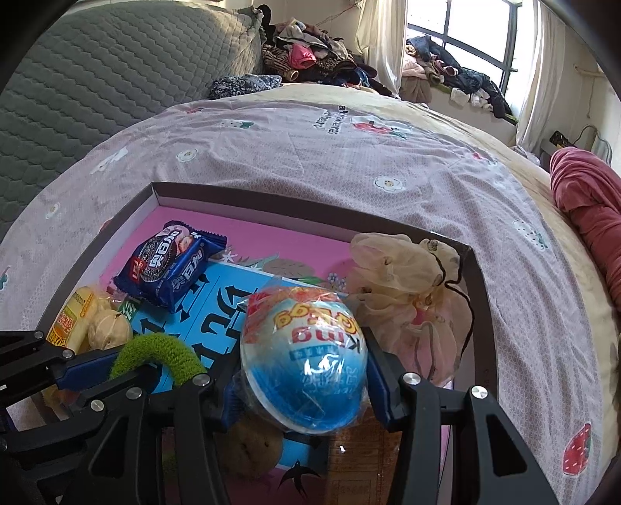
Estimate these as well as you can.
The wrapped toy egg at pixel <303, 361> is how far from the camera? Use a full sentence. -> The wrapped toy egg at pixel <303, 361> lies at roughly 7.1 centimetres from the camera.
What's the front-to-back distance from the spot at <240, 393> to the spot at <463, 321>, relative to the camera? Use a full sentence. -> The spot at <463, 321> is farther from the camera than the spot at <240, 393> by 3.6 centimetres.
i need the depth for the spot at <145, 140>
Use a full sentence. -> From the lens, the spot at <145, 140> is about 34.2 centimetres away.
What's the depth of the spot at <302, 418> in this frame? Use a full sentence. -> Along the camera's viewing axis, the spot at <302, 418> is 6.5 centimetres out.
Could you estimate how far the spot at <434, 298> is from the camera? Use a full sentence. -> The camera's distance to the spot at <434, 298> comes out to 11.3 centimetres.
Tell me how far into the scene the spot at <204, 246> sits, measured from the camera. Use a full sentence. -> The z-distance from the camera to the spot at <204, 246> is 15.1 centimetres.
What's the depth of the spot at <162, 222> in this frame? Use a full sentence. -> The range from the camera to the spot at <162, 222> is 19.6 centimetres.
